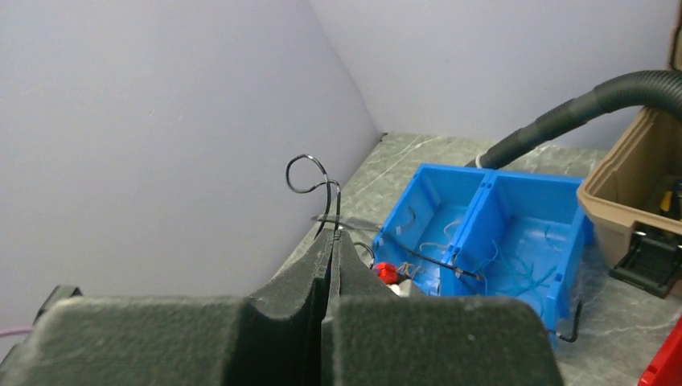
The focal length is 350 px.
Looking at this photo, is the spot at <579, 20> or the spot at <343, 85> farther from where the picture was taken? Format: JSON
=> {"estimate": "spot at <343, 85>"}
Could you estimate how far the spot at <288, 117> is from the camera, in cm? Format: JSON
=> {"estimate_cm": 86.9}
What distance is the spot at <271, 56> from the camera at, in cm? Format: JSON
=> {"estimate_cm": 81.1}
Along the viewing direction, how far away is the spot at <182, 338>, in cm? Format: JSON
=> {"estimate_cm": 3.1}
